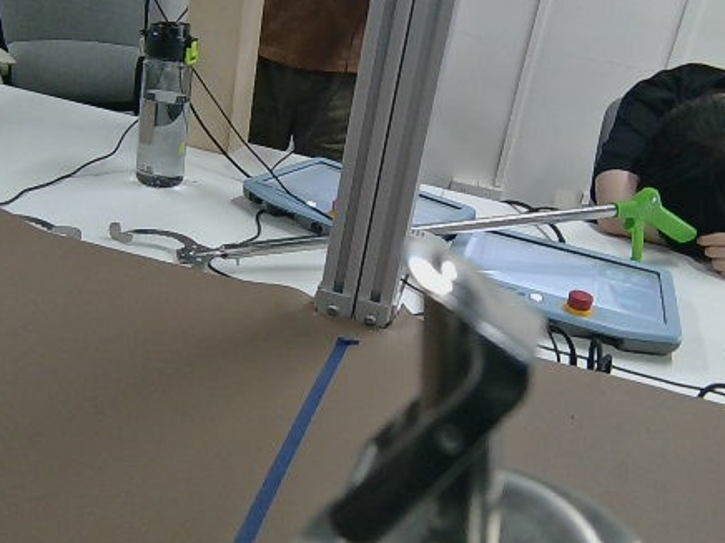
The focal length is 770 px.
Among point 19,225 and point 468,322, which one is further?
point 19,225

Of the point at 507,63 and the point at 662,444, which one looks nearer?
the point at 662,444

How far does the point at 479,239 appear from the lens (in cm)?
107.3

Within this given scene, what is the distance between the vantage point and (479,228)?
40.99 inches

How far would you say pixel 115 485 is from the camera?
17.69 inches

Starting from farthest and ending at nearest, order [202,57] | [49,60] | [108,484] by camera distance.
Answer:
1. [49,60]
2. [202,57]
3. [108,484]

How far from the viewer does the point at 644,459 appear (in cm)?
55.4

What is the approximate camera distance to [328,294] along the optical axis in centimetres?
64.3

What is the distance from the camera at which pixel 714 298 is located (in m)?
1.09

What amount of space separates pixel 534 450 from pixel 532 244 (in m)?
0.58

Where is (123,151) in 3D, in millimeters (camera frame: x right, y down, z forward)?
(-385, -194, 1240)

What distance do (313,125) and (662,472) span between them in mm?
1244

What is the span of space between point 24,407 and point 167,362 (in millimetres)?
100

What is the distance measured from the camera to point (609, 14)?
2.32 m

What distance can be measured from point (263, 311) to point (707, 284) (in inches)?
30.27

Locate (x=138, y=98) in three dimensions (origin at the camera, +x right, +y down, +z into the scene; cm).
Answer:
(-32.2, -25.0, 110.3)

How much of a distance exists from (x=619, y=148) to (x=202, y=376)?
3.294ft

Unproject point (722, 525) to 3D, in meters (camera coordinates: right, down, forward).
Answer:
(0.233, 0.165, 0.503)

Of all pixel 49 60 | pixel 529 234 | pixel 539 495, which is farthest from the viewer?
pixel 49 60

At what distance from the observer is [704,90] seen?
133.2 centimetres

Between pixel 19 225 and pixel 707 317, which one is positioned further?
pixel 707 317

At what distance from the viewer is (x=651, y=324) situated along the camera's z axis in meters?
0.92

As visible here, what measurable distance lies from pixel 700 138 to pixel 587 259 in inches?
11.82
